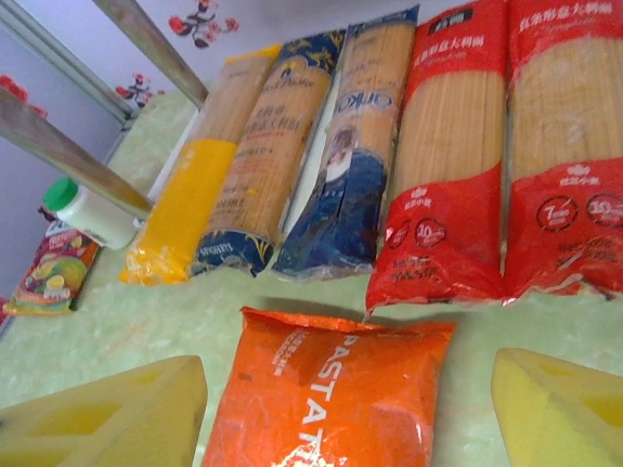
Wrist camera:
Question: in the image, relative to the yellow spaghetti pack at pixel 192,202, is the red spaghetti pack at pixel 452,153 left or right?
Answer: right

Question: If the dark blue spaghetti pack at pixel 262,164 were picked up and set down at the red spaghetti pack at pixel 452,153, which way would it have moved across the image: left or right?
Answer: right

